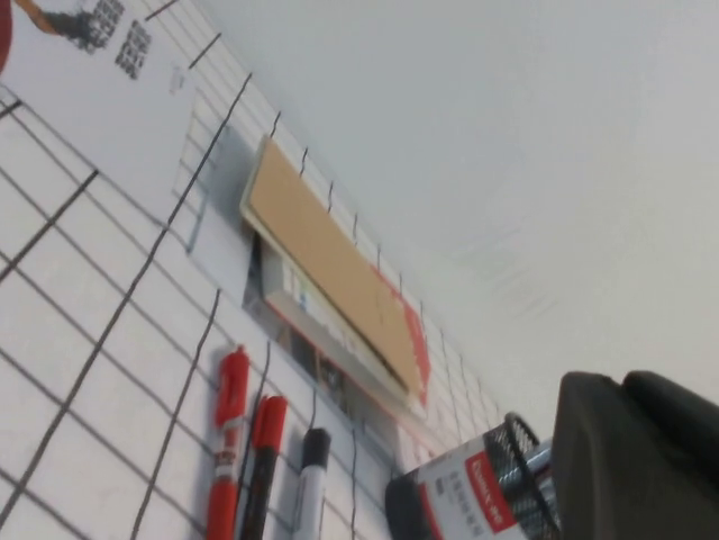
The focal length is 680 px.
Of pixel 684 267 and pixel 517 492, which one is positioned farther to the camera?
pixel 684 267

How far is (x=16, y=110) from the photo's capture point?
33.1cm

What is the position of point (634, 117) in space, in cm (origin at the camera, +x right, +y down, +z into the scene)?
(29.9, -17.5, 75.7)

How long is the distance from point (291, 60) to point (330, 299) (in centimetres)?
34.1

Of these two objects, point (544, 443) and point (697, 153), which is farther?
point (697, 153)

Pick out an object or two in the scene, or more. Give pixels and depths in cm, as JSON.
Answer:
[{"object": "pen holder", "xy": [461, 495], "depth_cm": 43.5}]

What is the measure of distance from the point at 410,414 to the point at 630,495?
19.10 inches

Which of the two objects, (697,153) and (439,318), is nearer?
(697,153)

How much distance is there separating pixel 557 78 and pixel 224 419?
1.847 feet

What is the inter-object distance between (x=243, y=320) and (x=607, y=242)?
1.836 ft

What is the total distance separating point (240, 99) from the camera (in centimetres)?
64.8

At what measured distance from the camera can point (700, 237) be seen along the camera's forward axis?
0.826m

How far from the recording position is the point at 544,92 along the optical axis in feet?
2.443

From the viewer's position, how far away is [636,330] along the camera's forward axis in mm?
893

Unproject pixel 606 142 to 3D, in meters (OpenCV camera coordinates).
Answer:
(0.274, -0.151, 0.771)

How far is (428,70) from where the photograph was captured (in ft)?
2.403

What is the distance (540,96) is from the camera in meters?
0.747

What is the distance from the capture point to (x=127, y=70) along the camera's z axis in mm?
455
